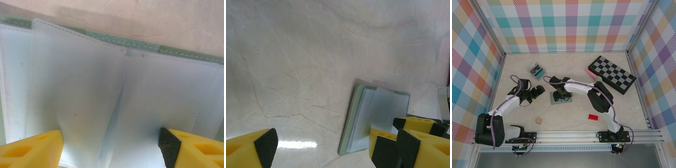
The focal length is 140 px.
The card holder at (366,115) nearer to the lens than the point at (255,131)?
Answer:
No.
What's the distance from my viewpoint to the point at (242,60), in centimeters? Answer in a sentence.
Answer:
The point at (242,60) lies at roughly 10.9 cm from the camera.
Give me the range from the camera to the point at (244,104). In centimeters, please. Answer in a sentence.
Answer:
The point at (244,104) appears at a camera distance of 11.5 cm.
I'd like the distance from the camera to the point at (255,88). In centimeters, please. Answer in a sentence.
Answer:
The picture puts the point at (255,88) at a depth of 11.8 cm.
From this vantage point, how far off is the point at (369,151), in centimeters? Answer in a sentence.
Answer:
Looking through the camera, the point at (369,151) is about 18.7 cm away.
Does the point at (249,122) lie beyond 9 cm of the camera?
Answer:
Yes.
